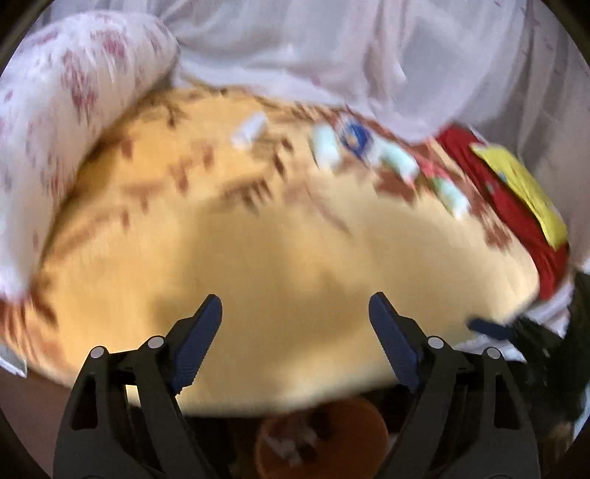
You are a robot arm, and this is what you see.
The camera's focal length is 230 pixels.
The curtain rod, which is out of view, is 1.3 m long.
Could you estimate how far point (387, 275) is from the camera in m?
Point (387, 275) sits about 0.199 meters away.
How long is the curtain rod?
The curtain rod is 1.3 m long.
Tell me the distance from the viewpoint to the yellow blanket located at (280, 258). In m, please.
It's about 0.195 meters away.
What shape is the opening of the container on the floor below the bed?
Its opening looks round.
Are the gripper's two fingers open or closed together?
The two fingers are open, with a wide gap between them.
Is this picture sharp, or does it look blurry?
Much of the scene looks blurry, while the gripper in the foreground is fairly sharp.
